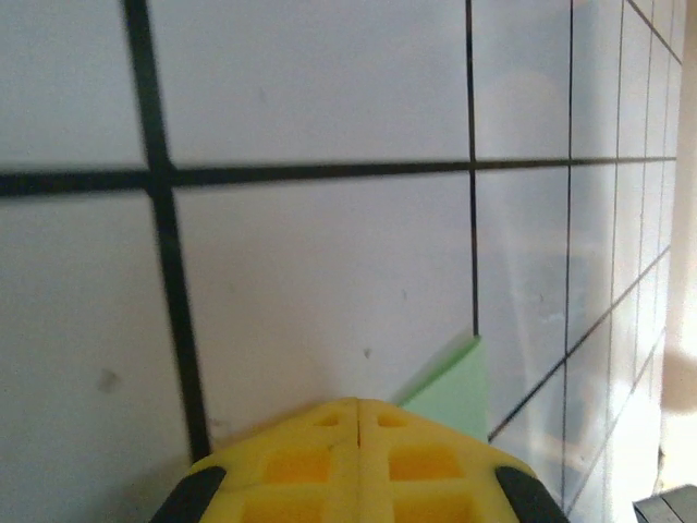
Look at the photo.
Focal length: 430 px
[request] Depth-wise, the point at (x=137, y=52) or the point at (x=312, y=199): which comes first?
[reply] point at (x=137, y=52)
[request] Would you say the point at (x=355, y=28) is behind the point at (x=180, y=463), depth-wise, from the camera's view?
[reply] Yes
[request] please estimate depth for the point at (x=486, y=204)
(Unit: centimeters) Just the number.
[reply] 14.4
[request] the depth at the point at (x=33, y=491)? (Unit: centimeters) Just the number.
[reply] 5.6
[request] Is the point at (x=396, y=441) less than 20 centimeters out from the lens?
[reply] Yes
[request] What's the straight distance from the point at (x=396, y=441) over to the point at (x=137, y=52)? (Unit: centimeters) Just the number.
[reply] 7.2
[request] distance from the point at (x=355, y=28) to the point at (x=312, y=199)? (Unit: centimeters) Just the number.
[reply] 4.0
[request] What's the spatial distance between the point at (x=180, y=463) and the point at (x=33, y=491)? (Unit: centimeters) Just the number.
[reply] 2.0
